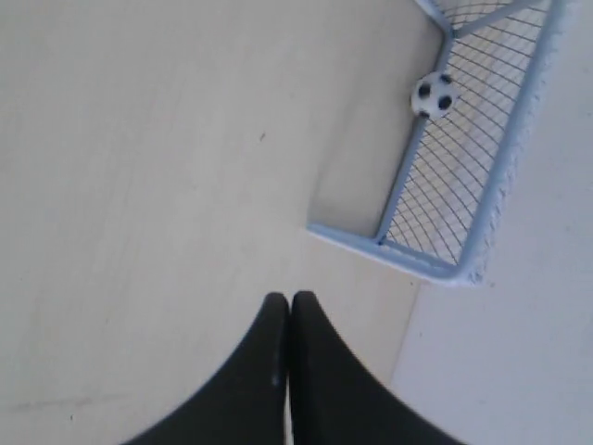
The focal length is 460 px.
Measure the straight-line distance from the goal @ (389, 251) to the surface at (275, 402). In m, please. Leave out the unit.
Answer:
0.230
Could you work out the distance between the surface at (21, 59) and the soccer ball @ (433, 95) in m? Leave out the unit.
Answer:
0.297
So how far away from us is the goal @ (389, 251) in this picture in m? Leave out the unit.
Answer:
0.291
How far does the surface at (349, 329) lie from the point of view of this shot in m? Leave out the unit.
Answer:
0.392
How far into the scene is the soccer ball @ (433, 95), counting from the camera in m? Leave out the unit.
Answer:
0.381
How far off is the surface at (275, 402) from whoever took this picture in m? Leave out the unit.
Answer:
0.069
